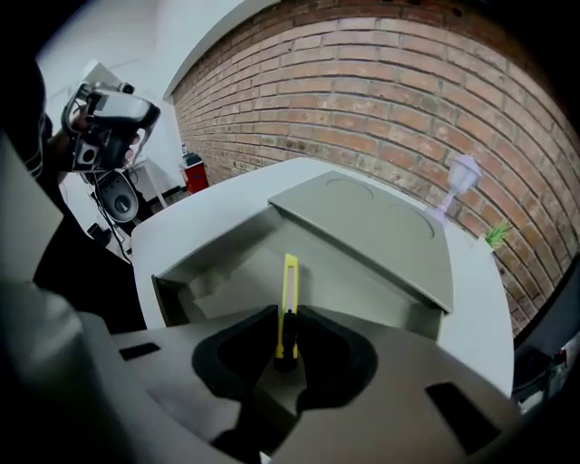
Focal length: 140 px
Input: If I'm looking through this camera, how far away is the spot at pixel (320, 265)? Reply in plain English.
Output: Relative to the camera, the spot at pixel (320, 265) sits at a depth of 14.4 cm.
Input: checking depth order, the spot at pixel (294, 177) or the spot at pixel (308, 274) nearer the camera? Reply in plain English.
Output: Out of the spot at pixel (294, 177) and the spot at pixel (308, 274), closest to the camera is the spot at pixel (308, 274).
Input: depth of the spot at pixel (342, 186) relative to the spot at pixel (288, 336), how much more
Reply in plain English.
Output: Along the depth axis, the spot at pixel (342, 186) lies beyond the spot at pixel (288, 336) by 11.4 cm.
Input: Find the distance between the spot at pixel (387, 316) and the camera. Reply in plain English.
Output: The image puts the spot at pixel (387, 316) at a depth of 10.1 cm.
Input: What's the camera depth reading for the spot at pixel (314, 186)? Reply in plain English.
Output: The depth of the spot at pixel (314, 186) is 20.5 cm.
Input: Can you estimate how far the spot at pixel (314, 186) is from the spot at pixel (288, 336)? Reply in plain English.
Output: Straight-line distance, the spot at pixel (288, 336) to the spot at pixel (314, 186): 19.5 cm.
Input: how far is it the spot at pixel (294, 177) to the spot at pixel (320, 265)
Reply in plain English.
Output: A straight line from the spot at pixel (294, 177) to the spot at pixel (320, 265) would be 27.5 cm long.
Input: Judging from the image, how far is the spot at pixel (342, 186) from the spot at pixel (387, 316)? Reply in plain English.
Output: Going straight from the spot at pixel (342, 186) to the spot at pixel (387, 316) covers 19.1 cm.
